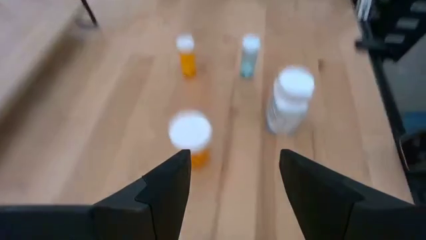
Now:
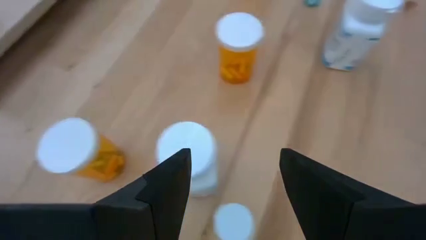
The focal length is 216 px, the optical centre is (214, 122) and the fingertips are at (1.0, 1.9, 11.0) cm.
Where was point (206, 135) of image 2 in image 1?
out of view
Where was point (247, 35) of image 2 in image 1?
[197, 134]
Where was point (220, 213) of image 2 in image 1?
out of view
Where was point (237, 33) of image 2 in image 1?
[188, 133]
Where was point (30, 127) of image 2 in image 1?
out of view
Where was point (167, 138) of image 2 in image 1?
out of view
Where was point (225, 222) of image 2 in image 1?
out of view
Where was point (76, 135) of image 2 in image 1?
out of view
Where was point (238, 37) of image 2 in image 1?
[190, 137]
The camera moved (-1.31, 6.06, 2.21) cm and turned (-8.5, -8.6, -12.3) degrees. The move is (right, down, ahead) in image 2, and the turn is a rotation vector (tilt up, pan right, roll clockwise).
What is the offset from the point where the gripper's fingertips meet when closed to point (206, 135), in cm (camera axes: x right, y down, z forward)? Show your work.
Same point in image 1: out of view, so can't triangulate
Depth: about 14.5 cm
Right of the camera = (x - centre x) * depth / focal length = (206 - 214) * 14.5 / 216 = -0.5 cm
Down from the camera = (y - centre y) * depth / focal length = (135 - 122) * 14.5 / 216 = 0.9 cm
Offset = (right, down, depth) - fingertips = (-0.5, 0.9, 14.5) - (1.0, 1.9, 11.0) = (-1.5, -1.0, 3.5) cm
Is that point where the fingertips would close? no
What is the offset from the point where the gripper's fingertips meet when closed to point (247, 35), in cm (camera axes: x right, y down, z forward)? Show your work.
Same point in image 1: (197, 134)
Lens distortion: small
Corrected for the turn = (197, 134) rotated by (8.5, 8.6, 12.3) degrees = (231, 102)
Parallax in y = 102 - 35 = 67 px
Pixels from centre = 102 - 122 = -20 px
Depth = (focal length * move down - pixels from centre * move ahead) / parallax = (216 * 6.06 - (-20) * 2.21) / 67 = (1308.96 - (-44.2)) / 67 = 1353.16 / 67 = 20.2 cm
Right of the camera = (x - centre x) * depth / focal length = (247 - 214) * 20.2 / 216 = 3.1 cm
Down from the camera = (y - centre y) * depth / focal length = (35 - 122) * 20.2 / 216 = -8.1 cm
Offset = (right, down, depth) - fingertips = (3.1, -8.1, 20.2) - (1.0, 1.9, 11.0) = (2.1, -10.0, 9.2) cm
Is that point where the fingertips would close? no
